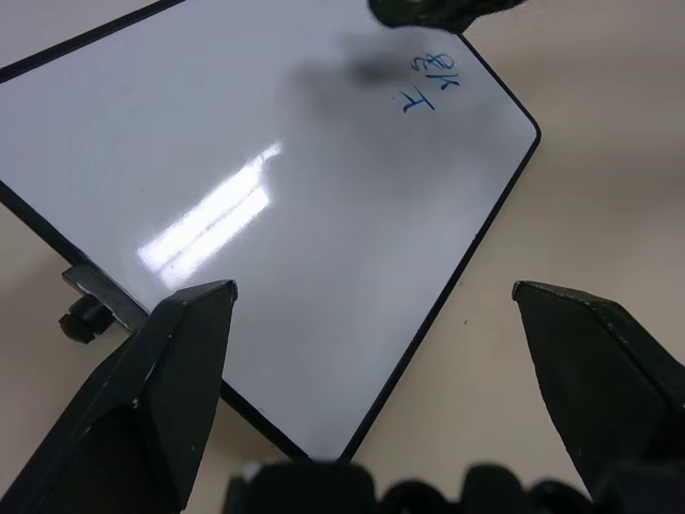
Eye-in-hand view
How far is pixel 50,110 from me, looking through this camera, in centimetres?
Seen from the camera, pixel 50,110 lies at a depth of 15.9 cm.

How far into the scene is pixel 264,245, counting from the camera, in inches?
Pixel 264,245 appears at a camera distance of 7.2 in.

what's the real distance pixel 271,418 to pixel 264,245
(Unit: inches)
Pixel 271,418 and pixel 264,245 are 2.8 in apart.

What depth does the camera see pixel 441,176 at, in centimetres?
The depth of pixel 441,176 is 24.8 cm.

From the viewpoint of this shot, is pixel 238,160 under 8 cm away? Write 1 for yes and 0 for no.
0

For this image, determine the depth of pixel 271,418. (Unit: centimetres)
In camera coordinates, pixel 271,418 has a depth of 16.2 cm.

